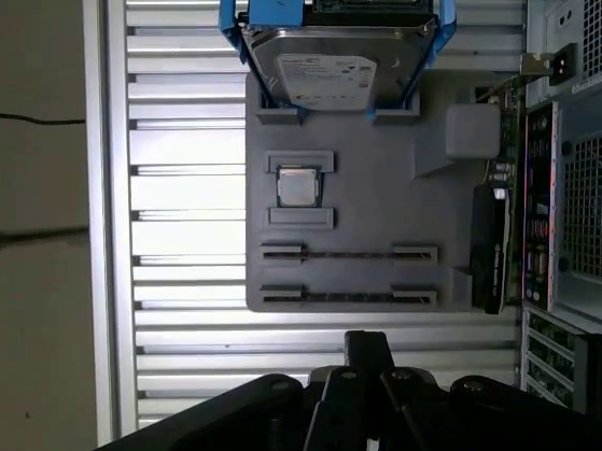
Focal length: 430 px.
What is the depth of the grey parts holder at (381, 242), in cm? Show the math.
Real size ≈ 16.7 cm
Edge pixels: (365, 115), (365, 311)
Apparent size = 311 - 115 = 196 px
Distance = focal length × real size / apparent size = 430 × 16.7 / 196 = 36.6 cm
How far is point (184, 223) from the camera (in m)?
0.369
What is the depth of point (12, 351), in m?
1.165
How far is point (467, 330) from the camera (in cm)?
37.6
